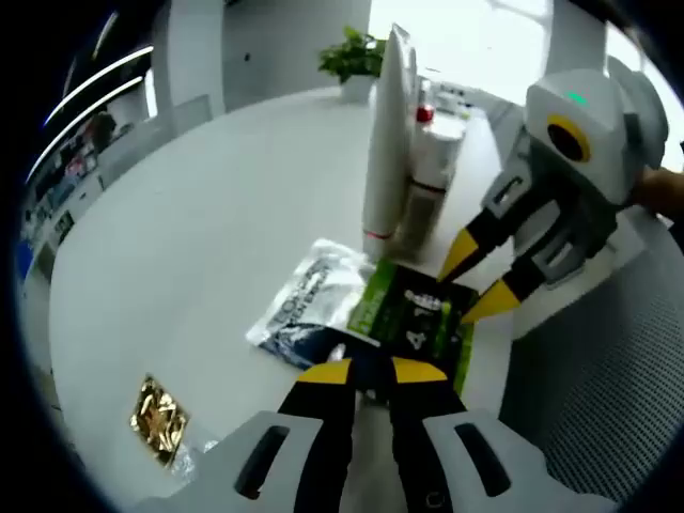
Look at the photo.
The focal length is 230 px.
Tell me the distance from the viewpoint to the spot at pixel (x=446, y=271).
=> 162 millimeters
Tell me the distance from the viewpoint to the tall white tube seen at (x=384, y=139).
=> 119 millimeters
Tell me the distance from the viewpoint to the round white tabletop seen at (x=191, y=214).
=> 249 millimeters
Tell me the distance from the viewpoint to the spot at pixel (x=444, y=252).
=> 220 millimeters
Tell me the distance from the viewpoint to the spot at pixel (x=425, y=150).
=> 131 millimeters
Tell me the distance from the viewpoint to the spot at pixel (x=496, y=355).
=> 150 millimeters
